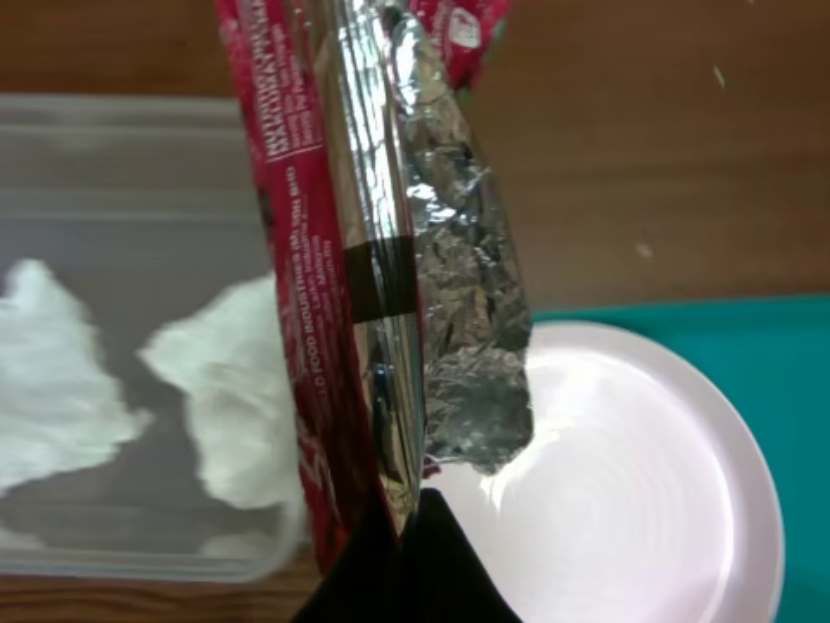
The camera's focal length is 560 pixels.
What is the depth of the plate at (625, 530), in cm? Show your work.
Actual size ≈ 15.1 cm
Edge pixels: (443, 472), (768, 472)
Size in pixels = 768 - 443 = 325 px
Distance from the camera = focal length * actual size / size in pixels = 560 * 15.1 / 325 = 26.0 cm
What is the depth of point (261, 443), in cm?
27.1
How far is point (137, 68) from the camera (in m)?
0.347
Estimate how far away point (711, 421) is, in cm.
26.9
